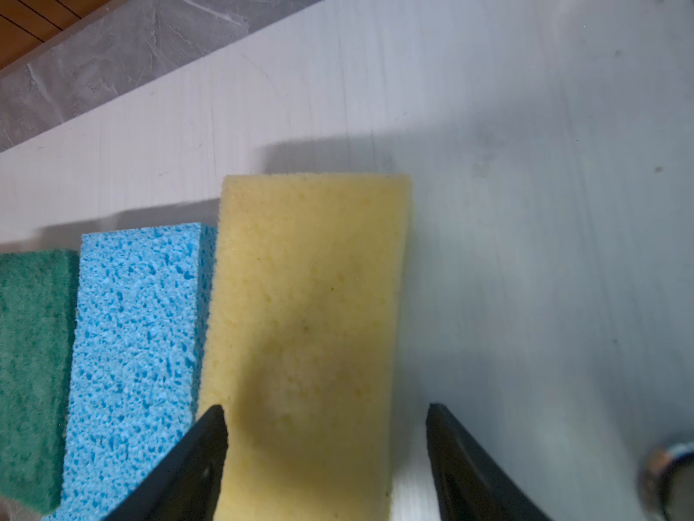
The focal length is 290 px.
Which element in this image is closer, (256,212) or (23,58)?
(256,212)

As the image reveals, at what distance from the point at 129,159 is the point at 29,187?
0.097m

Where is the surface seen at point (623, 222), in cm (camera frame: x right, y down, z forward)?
(8.0, -1.0, 9.1)

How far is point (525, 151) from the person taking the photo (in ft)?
0.327

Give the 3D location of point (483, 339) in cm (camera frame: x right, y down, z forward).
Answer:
(4.4, 2.4, 10.0)

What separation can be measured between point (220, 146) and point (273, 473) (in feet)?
0.427

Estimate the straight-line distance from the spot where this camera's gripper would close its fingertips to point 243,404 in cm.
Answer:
3.0

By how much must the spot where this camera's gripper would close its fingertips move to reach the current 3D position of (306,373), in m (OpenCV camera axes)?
(-0.006, -0.013, 0.002)

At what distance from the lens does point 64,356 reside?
0.436 feet

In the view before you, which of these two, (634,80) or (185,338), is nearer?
(634,80)

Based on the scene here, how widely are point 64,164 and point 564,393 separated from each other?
27.3 centimetres

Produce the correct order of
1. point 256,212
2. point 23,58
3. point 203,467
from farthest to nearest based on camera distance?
point 23,58, point 256,212, point 203,467

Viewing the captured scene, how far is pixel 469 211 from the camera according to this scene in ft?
0.339

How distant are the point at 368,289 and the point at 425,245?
0.096 ft

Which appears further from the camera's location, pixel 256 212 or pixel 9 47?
pixel 9 47

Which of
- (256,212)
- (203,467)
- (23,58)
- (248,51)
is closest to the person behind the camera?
(203,467)

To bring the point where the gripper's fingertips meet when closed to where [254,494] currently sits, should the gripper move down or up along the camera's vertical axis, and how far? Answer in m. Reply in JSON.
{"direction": "down", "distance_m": 0.028}

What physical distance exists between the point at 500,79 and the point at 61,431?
234 millimetres

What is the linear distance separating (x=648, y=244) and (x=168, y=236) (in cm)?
16.6

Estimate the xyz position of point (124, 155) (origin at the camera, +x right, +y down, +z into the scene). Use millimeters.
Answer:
(-127, -56, 155)

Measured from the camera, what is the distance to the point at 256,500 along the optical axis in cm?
10.1

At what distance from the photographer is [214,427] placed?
88 mm

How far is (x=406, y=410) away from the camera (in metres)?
0.106

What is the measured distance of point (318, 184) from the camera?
98 millimetres

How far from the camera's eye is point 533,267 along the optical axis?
3.82 inches

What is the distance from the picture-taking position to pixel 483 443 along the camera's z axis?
0.098 meters

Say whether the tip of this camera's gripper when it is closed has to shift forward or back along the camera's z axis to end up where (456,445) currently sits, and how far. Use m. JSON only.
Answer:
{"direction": "back", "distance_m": 0.017}
